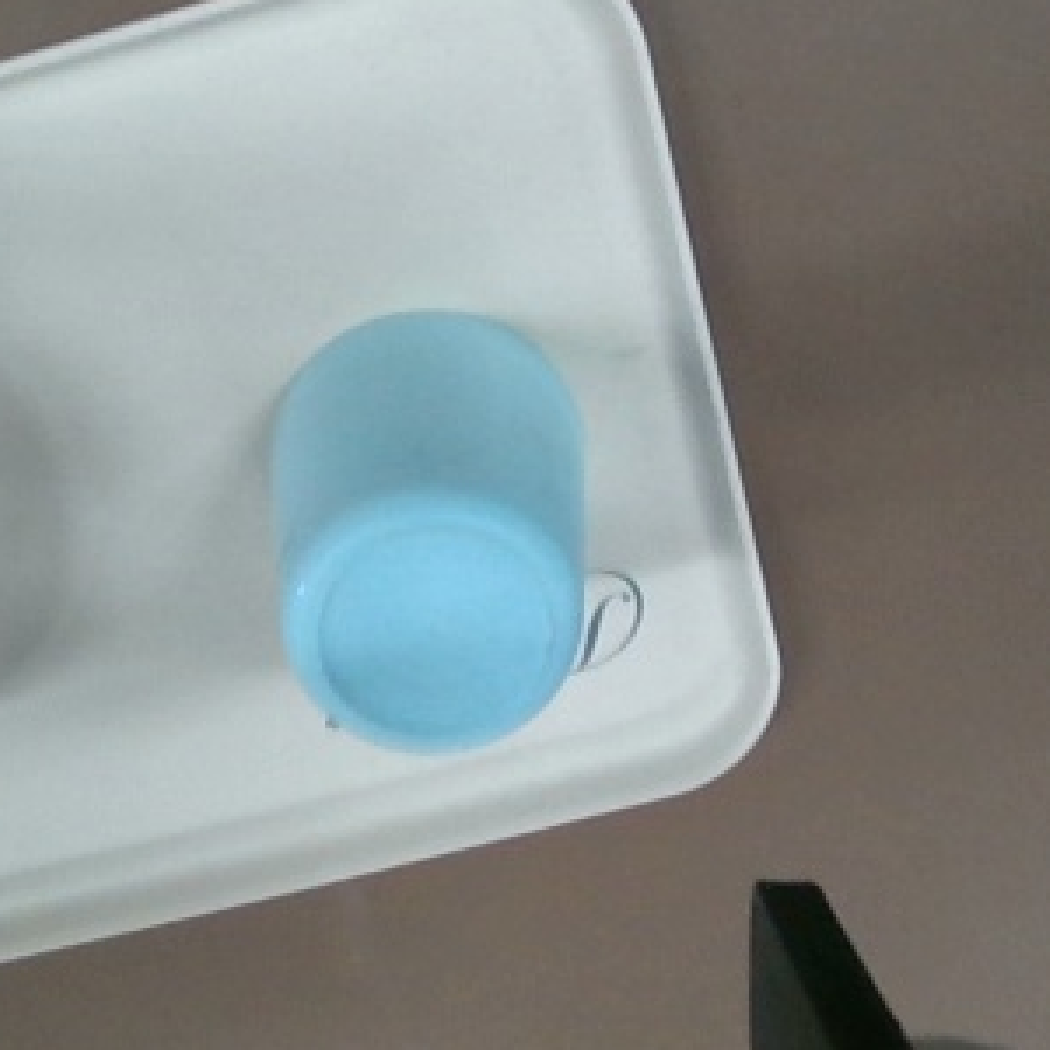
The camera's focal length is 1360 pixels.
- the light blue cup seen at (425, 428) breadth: 5.7 cm
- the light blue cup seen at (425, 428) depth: 26.9 cm
